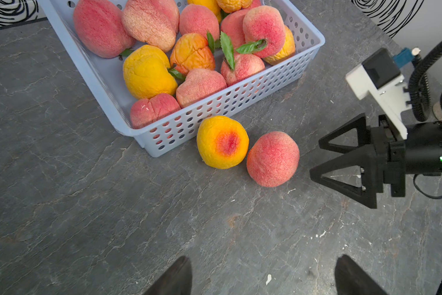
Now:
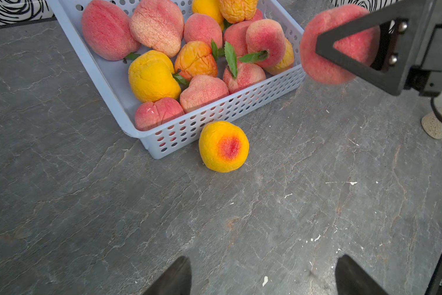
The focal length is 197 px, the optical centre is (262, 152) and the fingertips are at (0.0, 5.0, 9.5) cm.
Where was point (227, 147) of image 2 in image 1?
[225, 142]
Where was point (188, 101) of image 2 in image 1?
[184, 96]
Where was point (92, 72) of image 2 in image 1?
[83, 71]
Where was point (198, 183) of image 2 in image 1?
[197, 180]
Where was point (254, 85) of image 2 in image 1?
[253, 77]
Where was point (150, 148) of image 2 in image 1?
[146, 147]
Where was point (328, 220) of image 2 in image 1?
[334, 215]
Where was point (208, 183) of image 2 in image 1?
[208, 180]
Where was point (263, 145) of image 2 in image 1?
[264, 139]
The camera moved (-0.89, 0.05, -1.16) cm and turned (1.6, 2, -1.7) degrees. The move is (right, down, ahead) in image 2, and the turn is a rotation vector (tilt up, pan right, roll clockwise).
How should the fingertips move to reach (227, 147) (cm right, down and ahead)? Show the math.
Same point in image 1: (225, 142)
Lens distortion: small
With the camera's turn undone = (225, 142) rotated by (-1.6, -2, 1.7) degrees = (218, 146)
Parallax in x = 218 - 227 = -9 px, too small to triangulate
Depth ≈ 25.7 cm
Right of the camera = (x - centre x) * depth / focal length = (227 - 262) * 25.7 / 197 = -4.6 cm
Down from the camera = (y - centre y) * depth / focal length = (147 - 152) * 25.7 / 197 = -0.7 cm
Offset = (right, down, depth) - fingertips = (-4.6, -0.7, 25.7) - (0.0, 5.0, 9.5) = (-4.6, -5.7, 16.2) cm
Would closing now pinch that exact spot? no
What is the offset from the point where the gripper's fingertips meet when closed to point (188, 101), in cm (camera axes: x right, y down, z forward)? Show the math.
Same point in image 1: (184, 96)
Lens distortion: small
With the camera's turn undone = (184, 96) rotated by (-1.6, -2, 1.7) degrees = (178, 99)
Parallax in x = 178 - 188 = -10 px
Pixels from centre = 178 - 262 = -84 px
Depth = (focal length * move right - pixels from centre * move ahead) / parallax = (197 * (-0.89) - (-84) * (-1.16)) / (-10) = (-175.33 - 97.44) / (-10) = -272.77 / (-10) = 27.3 cm
Right of the camera ≈ -10.3 cm
Down from the camera ≈ -6.6 cm
Offset = (right, down, depth) - fingertips = (-10.3, -6.6, 27.3) - (0.0, 5.0, 9.5) = (-10.3, -11.6, 17.8) cm
Would closing now pinch that exact spot? no
